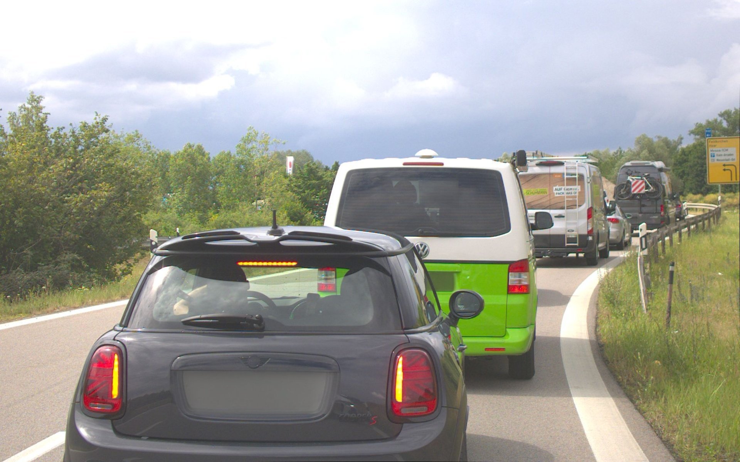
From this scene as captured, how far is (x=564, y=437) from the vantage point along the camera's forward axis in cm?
878

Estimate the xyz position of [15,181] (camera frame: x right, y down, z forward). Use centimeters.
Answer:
(-815, -104, 3060)

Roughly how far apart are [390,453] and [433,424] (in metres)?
0.23

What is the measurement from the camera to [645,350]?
13.1 meters

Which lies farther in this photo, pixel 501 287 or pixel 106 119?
pixel 106 119

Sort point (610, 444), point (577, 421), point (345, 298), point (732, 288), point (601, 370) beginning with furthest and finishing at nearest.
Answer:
point (732, 288)
point (601, 370)
point (577, 421)
point (610, 444)
point (345, 298)

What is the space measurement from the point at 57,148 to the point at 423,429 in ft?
94.1

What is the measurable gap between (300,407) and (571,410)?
16.7 ft

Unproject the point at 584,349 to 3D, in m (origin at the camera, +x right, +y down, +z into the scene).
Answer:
(2.32, 1.31, 14.15)

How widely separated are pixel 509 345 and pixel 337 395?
5597mm

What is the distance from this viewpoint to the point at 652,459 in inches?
316

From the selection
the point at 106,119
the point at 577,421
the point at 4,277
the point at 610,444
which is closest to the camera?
the point at 610,444

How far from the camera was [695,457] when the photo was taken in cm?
829

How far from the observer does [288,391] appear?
5.25 m

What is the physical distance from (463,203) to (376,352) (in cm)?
574

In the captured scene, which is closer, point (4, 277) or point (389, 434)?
point (389, 434)

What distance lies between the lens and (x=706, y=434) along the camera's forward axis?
27.6 ft

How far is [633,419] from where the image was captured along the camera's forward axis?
9.58 m

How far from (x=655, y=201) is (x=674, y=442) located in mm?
42301

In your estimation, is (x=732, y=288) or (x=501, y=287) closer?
(x=501, y=287)

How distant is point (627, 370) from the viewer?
12527 mm

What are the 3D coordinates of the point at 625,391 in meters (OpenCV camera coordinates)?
(2.14, 1.37, 10.98)

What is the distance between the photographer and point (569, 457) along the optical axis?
8.13 meters
